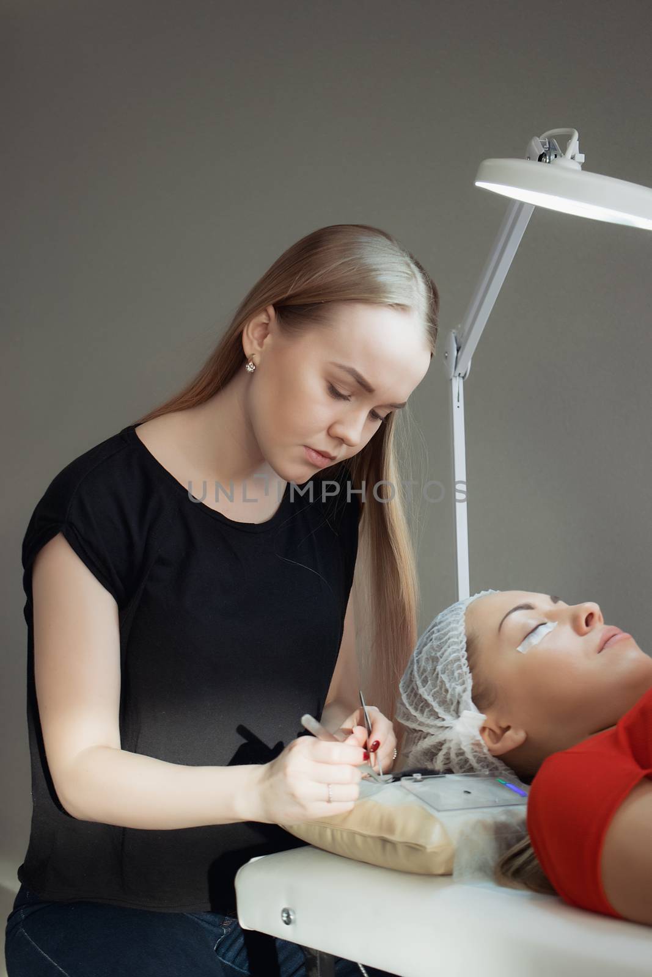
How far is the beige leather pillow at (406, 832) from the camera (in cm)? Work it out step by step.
Endpoints: (290, 829), (524, 835)
Physical size ≈ 23.4 cm
Size in the image = sqrt((524 - 290)^2 + (835 - 829)^2) = 234 px
Focal length ≈ 910 px
Distance from the camera = focal length * physical size / size in the image = 910 * 23.4 / 234 = 91.0 cm
